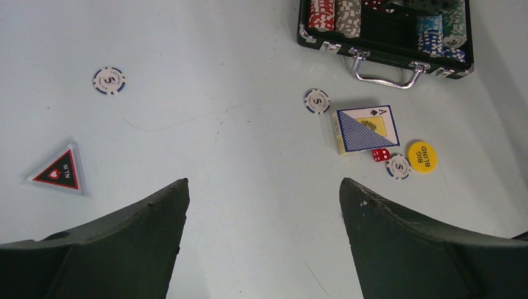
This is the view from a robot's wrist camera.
**Question:** If the end effector travels 9.3 cm straight along where it's pointed, does it stop short of the chip at pixel (109, 77)? Return a boolean.
**Answer:** true

**Question:** Looking at the image, does the yellow disc sit to the right of the end effector? Return a boolean.
**Answer:** true

**Question:** Could you work out how far sideways the hand must move to line up with the chip at pixel (109, 77)?
**Answer:** Approximately 21.4 cm left.

**Question:** Can you tell me the distance from the gripper's fingers to the small red white-spotted die at pixel (380, 152)?
**Answer:** The fingertips are 31.4 cm from the small red white-spotted die at pixel (380, 152).

**Question:** how far ahead along the gripper direction is the yellow disc
**Answer:** 18.0 cm more.

